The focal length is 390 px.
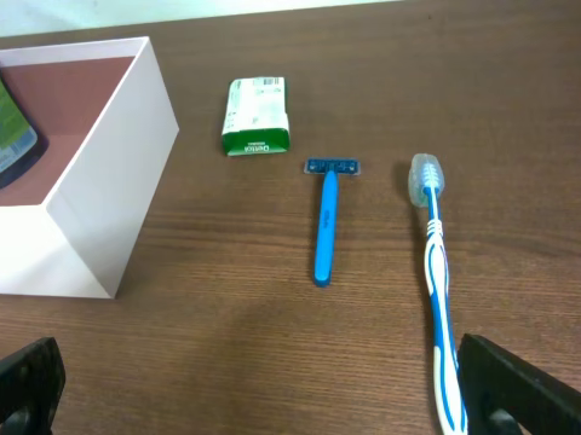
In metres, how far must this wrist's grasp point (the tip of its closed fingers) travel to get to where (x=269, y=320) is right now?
0.148

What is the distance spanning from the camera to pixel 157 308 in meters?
0.248

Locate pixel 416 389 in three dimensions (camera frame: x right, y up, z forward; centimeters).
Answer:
(6.5, -8.9, 21.0)

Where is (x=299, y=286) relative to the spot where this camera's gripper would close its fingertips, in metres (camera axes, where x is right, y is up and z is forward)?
(0.015, -0.010, 0.160)

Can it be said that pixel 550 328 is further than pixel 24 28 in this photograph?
No

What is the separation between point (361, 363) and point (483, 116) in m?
0.254

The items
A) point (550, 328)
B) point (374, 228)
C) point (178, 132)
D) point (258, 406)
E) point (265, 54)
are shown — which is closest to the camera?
point (258, 406)

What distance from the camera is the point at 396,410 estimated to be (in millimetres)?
204

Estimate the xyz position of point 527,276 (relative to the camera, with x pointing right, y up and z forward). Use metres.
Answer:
(0.143, -0.036, 0.252)

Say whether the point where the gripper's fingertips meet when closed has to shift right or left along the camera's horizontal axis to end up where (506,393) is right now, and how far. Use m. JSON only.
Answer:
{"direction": "right", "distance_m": 0.049}

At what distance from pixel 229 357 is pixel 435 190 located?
17.2 cm

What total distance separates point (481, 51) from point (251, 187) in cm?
30.3

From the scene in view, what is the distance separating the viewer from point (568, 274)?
0.252m

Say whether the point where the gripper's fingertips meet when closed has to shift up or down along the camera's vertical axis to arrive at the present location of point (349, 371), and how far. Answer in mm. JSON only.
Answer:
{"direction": "down", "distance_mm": 49}

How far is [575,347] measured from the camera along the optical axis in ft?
0.730

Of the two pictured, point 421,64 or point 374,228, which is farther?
point 421,64

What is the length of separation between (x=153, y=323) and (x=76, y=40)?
20.28 inches

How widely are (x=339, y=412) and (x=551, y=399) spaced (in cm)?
15.5

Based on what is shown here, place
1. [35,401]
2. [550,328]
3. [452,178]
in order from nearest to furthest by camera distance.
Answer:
1. [35,401]
2. [550,328]
3. [452,178]

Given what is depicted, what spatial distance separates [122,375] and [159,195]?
0.149 m

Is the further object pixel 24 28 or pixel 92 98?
pixel 24 28

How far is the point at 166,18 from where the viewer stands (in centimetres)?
57.0

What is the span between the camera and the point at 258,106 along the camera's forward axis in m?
0.344

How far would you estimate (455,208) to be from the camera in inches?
11.47

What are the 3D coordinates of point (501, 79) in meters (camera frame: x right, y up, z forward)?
(0.202, 0.134, 0.397)

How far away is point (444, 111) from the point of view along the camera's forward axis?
0.368 m

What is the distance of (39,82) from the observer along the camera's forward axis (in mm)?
334
